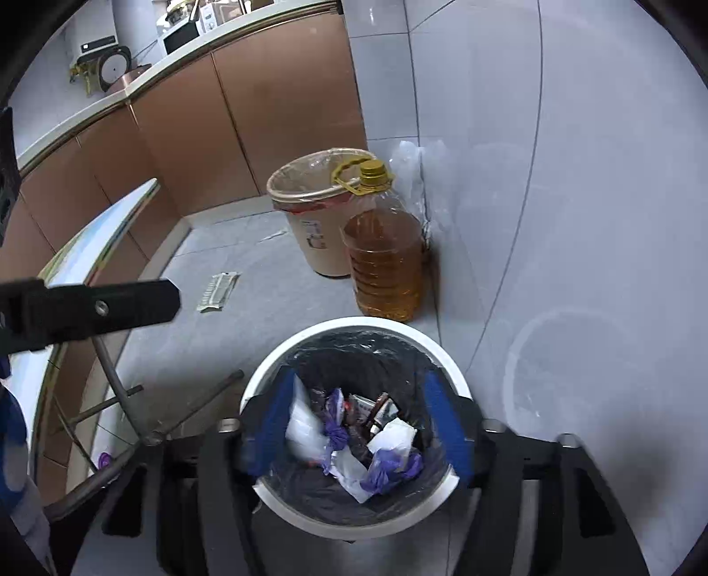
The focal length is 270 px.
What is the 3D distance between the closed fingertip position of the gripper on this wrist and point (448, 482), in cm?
15.5

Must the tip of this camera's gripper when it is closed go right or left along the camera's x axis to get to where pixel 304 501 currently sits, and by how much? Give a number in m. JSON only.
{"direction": "left", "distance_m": 0.061}

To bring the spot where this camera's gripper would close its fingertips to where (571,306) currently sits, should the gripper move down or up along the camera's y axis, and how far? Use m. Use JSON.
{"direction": "up", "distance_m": 0.034}

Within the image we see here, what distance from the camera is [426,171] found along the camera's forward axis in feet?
1.874

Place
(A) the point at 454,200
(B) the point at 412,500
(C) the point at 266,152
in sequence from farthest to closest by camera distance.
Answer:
(C) the point at 266,152 → (A) the point at 454,200 → (B) the point at 412,500

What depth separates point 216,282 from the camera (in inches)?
31.73

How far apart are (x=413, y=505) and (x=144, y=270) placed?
117.9 centimetres

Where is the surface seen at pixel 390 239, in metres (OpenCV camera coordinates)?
(0.052, -0.111, 0.479)

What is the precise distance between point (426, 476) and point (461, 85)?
1.422ft

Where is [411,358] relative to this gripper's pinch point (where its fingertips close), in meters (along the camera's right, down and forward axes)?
(0.058, 0.031, 0.184)

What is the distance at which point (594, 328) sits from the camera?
83 mm

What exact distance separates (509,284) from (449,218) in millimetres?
242

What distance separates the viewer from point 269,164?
0.875 metres

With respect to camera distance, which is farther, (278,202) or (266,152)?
(266,152)

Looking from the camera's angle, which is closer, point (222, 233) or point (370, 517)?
point (370, 517)

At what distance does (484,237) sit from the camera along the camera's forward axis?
0.767 ft

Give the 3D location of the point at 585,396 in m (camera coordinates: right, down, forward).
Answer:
(0.100, 0.043, 0.086)

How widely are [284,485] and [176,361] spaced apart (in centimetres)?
60.4

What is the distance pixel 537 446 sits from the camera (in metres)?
0.066

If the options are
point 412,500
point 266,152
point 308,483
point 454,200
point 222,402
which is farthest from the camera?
point 266,152

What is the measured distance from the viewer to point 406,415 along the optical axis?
398 mm

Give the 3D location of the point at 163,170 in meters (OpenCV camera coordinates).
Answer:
(-0.852, -0.564, 0.842)

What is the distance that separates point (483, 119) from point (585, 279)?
0.169m

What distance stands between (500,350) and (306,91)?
88.7 centimetres

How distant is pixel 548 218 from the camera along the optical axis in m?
0.116

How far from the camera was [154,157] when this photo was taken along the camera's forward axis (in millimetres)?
786

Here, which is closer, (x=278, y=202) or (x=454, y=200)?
(x=454, y=200)
